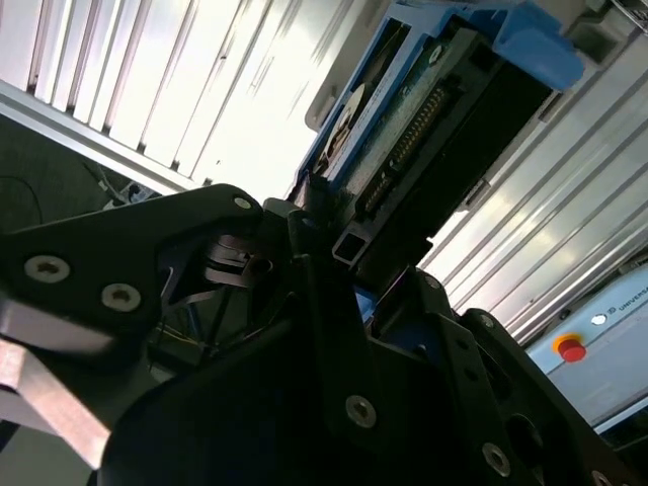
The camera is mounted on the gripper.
Query: In three-dimensional space, how far apart are pixel (x=22, y=138) and pixel (x=224, y=247)? Measure in cm. Roughly is fine.
Result: 158 cm
Query: In terms of depth, which comes first from the camera: pixel (x=70, y=146) or pixel (x=414, y=225)?
Result: Pixel (x=414, y=225)
Query: Which is the more faraway one, pixel (x=22, y=138) or pixel (x=425, y=214)?
Result: Pixel (x=22, y=138)
Query: Estimate the real-world distance between pixel (x=414, y=225) and pixel (x=216, y=62). Measure in cm. Roughly is fine.
Result: 35 cm
Query: Report the depth value at pixel (x=229, y=203). Measure in cm. Roughly is fine.
Result: 11 cm
Query: Give the depth of pixel (x=224, y=247) relative to the camera. Measure in cm. Roughly is fine.
Result: 11 cm
Query: Tell me the distance between the camera and pixel (x=216, y=62). Measure in cm. Roughly is fine.
Result: 39 cm
